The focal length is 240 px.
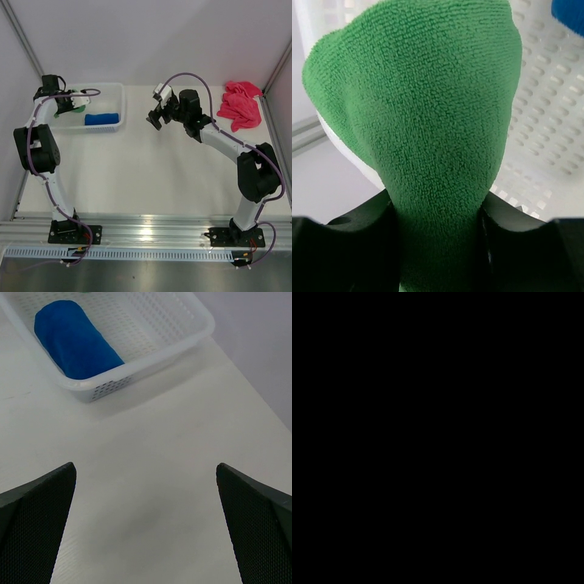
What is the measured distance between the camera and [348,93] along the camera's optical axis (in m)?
0.078

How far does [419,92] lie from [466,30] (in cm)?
2.3

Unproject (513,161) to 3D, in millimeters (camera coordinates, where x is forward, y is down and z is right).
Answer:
(245, 15, 76)

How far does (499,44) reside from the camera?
3.15 inches

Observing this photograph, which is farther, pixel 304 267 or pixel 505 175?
pixel 505 175

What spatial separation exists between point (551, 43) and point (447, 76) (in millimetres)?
141

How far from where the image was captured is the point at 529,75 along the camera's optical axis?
19.7 cm

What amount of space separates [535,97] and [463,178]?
0.148 m

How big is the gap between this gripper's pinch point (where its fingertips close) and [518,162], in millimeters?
124

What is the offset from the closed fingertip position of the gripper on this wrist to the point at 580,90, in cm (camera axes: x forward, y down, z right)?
(3.2, -5.9, 10.6)

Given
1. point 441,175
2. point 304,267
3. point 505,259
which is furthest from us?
point 441,175

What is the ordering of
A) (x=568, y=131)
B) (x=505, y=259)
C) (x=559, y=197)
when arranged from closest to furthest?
(x=505, y=259), (x=568, y=131), (x=559, y=197)

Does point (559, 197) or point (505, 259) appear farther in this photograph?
point (559, 197)

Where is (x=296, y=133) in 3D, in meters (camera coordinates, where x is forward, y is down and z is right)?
(0.329, -0.017, -0.189)

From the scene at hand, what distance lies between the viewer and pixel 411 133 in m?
0.078

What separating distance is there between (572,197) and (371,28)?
9.05 inches

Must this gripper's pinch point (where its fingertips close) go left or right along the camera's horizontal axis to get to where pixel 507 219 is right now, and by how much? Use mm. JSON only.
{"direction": "right", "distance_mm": 23}

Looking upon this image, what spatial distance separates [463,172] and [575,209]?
20.0 cm

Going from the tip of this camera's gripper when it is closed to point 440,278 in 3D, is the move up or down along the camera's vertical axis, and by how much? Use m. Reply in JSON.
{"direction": "down", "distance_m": 0.035}

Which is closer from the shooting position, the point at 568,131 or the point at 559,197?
the point at 568,131

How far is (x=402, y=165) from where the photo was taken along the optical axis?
3.24 inches

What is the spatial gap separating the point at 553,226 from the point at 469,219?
52mm

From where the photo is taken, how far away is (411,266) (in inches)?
3.86

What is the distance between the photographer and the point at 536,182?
0.802 ft

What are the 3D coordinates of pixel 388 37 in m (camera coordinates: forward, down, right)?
(0.070, -0.031, -0.014)

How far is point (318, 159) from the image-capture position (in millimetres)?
333

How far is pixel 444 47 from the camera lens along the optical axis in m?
0.072
